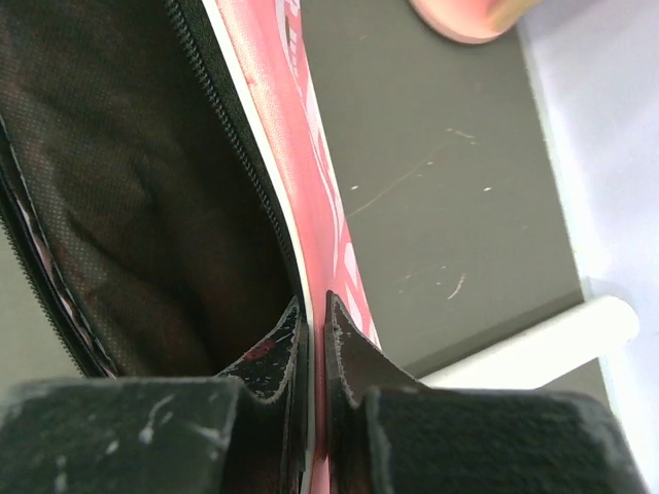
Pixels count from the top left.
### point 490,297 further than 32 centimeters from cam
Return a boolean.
True

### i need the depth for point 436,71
50.7 centimeters.

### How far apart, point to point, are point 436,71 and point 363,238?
23.6 centimeters.

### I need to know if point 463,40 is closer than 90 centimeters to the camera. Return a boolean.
True

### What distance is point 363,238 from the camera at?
46.7 centimeters.

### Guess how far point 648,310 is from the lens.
53.1 centimeters.

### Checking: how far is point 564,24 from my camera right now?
53.6 centimeters.

